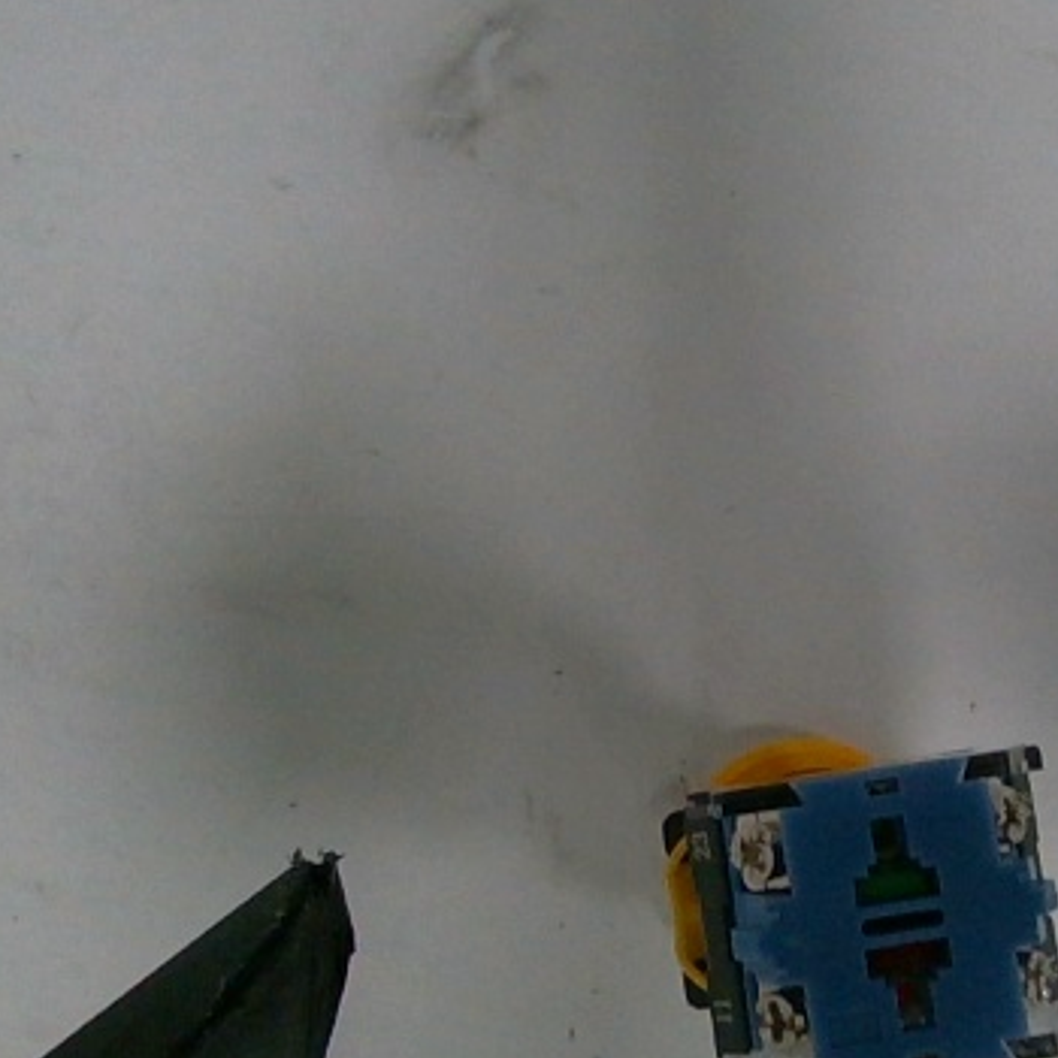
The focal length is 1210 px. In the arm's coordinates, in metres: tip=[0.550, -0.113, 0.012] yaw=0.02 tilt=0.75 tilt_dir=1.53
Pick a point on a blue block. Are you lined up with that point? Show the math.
Blue block: pixel (896, 920)
Where the gripper would land if it went straight down: (792, 875)
Gap right in the picture ≈ 0.010 m
Gap up in the picture ≈ -0.004 m
Picture right, in the arm's axes = (cos(yaw), sin(yaw)) = (cos(0.02), sin(0.02)) = (1.000, 0.020)
Picture up, in the arm's axes = (-sin(yaw), cos(yaw)) = (-0.020, 1.000)
Move = gap right × picture right + gap up × picture up = 0.010 × (1.000, 0.020) + (-0.004) × (-0.020, 1.000) = (0.010, -0.004) m
Target = tip + move = (0.550, -0.113) + (0.010, -0.004) = (0.560, -0.117) m
Length of the move = √(0.010² + (-0.004)²) = 0.011 m
Lined up (within 0.02 m)? 0.011 < 0.02, so yes
